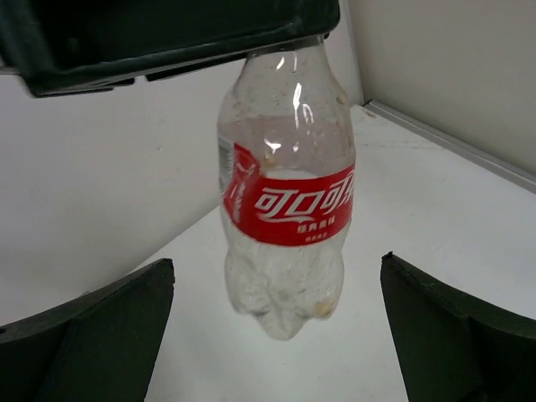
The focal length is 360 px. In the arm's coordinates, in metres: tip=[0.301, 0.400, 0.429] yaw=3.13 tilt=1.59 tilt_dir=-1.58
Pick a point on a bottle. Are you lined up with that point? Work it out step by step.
Bottle: at (286, 148)
Where the gripper would land if lowered vertically: (277, 264)
Gap right in the picture ≈ 0.015 m
Gap up in the picture ≈ 0.021 m
Picture right, in the arm's axes = (cos(yaw), sin(yaw)) = (cos(3.13), sin(3.13)) = (-1.000, 0.012)
Picture up, in the arm's axes = (-sin(yaw), cos(yaw)) = (-0.012, -1.000)
Move = gap right × picture right + gap up × picture up = 0.015 × (-1.000, 0.012) + 0.021 × (-0.012, -1.000) = (-0.015, -0.021) m
Target = tip + move = (0.301, 0.400) + (-0.015, -0.021) = (0.286, 0.379) m
Length of the move = √((-0.015)² + (-0.021)²) = 0.026 m
Lined up (within 0.02 m)? 0.026 ≥ 0.02, so no
